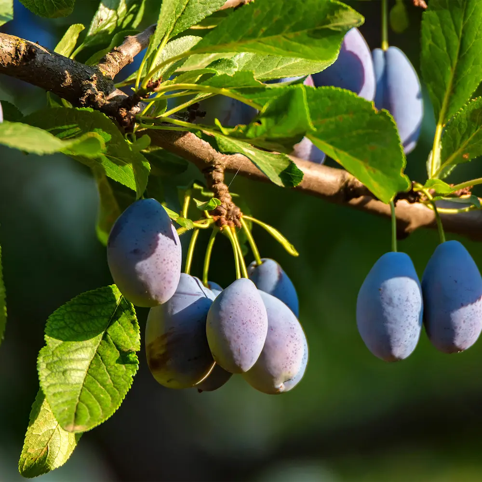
Prompt: Is the camera closer to the green stem located at (208, 256) than to pixel (353, 122)?
Response: No.

Prompt: Is the camera closer to pixel (163, 368) than to pixel (395, 183)?
Response: No.

Prompt: Give me the depth of the plum located at (180, 336).
Response: 12.6 in.

